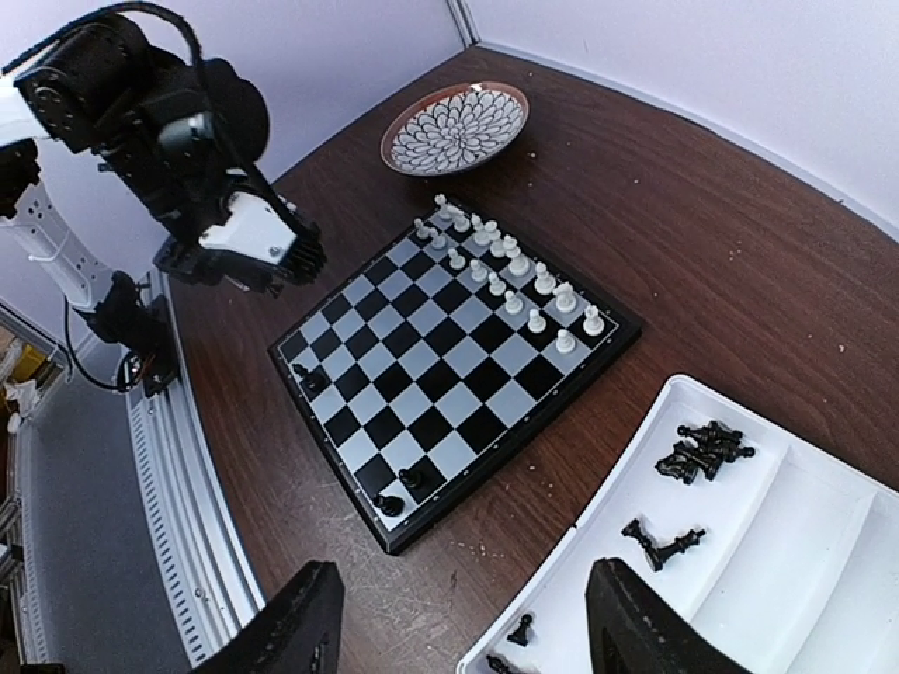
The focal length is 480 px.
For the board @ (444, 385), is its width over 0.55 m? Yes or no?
No
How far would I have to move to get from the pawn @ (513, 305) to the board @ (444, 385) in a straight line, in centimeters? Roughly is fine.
10 cm
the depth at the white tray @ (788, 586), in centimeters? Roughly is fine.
25 cm
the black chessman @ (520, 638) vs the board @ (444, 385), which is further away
The board
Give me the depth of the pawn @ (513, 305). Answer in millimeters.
430 mm
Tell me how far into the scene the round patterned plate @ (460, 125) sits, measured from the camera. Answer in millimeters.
629 mm
